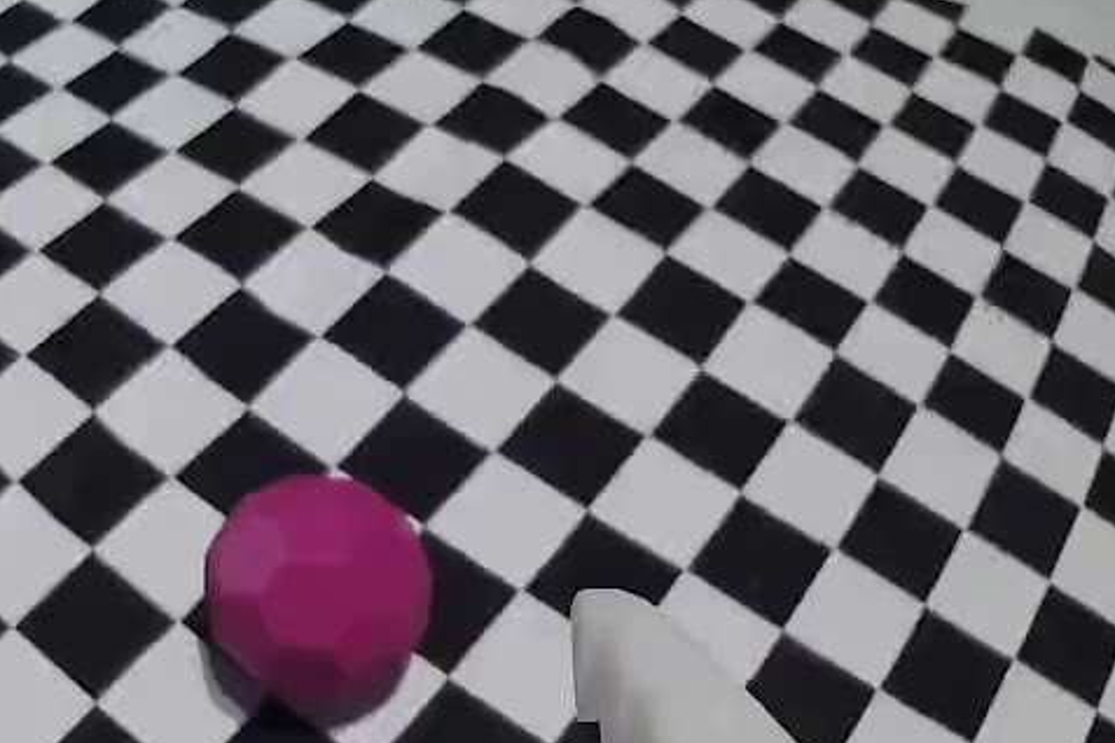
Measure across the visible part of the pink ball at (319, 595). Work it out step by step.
Physical size ≈ 3.3 cm
Opposite edges: (214, 542), (419, 645)
Size in the image = √((419 - 214)² + (645 - 542)²) = 229 px
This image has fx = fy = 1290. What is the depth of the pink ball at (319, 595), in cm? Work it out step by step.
Depth = focal length × physical size / size in the image = 1290 × 3.3 / 229 = 18.6 cm
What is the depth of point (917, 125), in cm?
29.3
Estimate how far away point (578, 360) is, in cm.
23.9
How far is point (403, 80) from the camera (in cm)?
28.4
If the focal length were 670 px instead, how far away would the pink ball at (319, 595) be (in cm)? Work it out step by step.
Depth = focal length × physical size / size in the image = 670 × 3.3 / 229 = 9.7 cm
